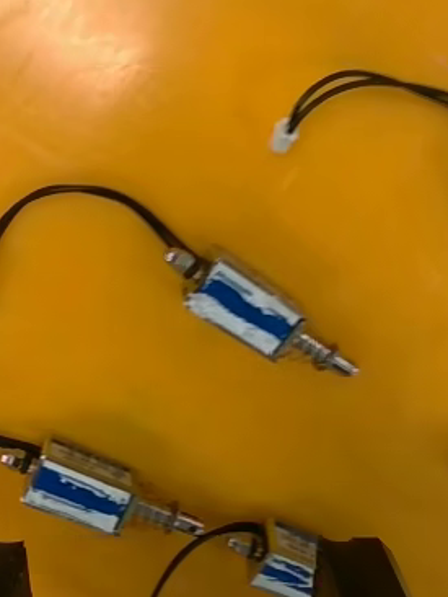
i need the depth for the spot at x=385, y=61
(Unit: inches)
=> Its depth is about 6.5 in.
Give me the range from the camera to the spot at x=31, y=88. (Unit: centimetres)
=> About 15.8 cm.
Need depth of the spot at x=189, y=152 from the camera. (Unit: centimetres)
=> I'd say 16.7 cm.
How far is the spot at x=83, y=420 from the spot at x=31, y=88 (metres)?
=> Somewhere around 0.093 m.
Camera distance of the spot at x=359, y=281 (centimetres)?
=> I'd estimate 18.1 cm.
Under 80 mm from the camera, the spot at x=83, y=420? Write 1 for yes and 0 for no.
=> 0
